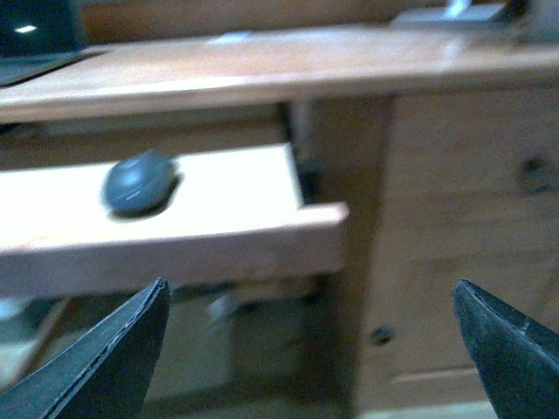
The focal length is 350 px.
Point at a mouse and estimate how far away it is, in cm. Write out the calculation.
Location: (138, 183)
Opposite edges: (105, 200), (174, 168)
Apparent size = √((174 - 105)² + (200 - 168)²) = 76 px
Real size ≈ 6.6 cm
Depth = focal length × real size / apparent size = 350 × 6.6 / 76 = 30.4 cm
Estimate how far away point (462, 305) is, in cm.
9.8
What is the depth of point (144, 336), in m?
0.09
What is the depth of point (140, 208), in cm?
28.0
